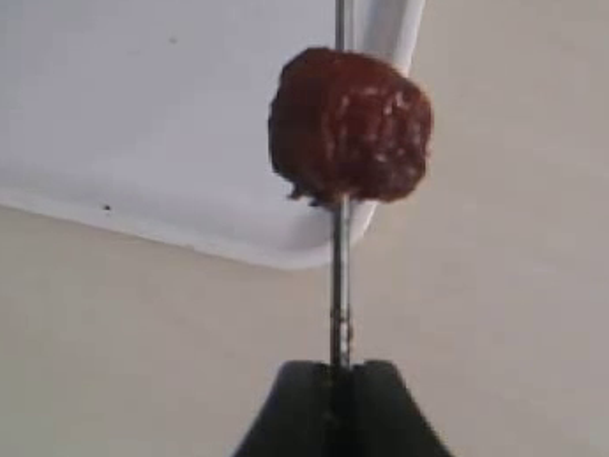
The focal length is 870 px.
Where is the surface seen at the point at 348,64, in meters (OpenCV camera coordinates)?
(0.005, -0.020, 0.103)

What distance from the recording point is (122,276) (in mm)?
326

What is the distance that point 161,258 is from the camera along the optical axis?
325 mm

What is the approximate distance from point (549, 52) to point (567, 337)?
0.337 feet

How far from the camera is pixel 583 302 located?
304mm

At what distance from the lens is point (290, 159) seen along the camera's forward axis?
10.6 centimetres

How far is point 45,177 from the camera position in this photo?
330mm

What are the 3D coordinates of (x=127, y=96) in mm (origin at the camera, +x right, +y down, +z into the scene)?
(-67, -50, 329)

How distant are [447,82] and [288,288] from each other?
0.095m

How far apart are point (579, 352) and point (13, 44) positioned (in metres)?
0.239

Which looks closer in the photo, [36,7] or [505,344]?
[505,344]

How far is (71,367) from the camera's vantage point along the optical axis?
326 millimetres

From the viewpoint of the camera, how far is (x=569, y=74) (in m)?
0.310

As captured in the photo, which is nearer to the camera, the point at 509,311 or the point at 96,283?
the point at 509,311

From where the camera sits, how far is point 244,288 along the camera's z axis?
32.0 centimetres

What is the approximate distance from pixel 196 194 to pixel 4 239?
7.5 cm

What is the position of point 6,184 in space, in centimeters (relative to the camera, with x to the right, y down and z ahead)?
(-11.2, -1.7, 33.1)

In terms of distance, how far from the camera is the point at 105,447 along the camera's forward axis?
0.322 meters

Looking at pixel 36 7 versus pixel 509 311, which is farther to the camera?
pixel 36 7

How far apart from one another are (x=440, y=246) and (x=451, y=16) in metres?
0.085

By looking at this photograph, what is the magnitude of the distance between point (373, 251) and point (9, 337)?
0.138 m
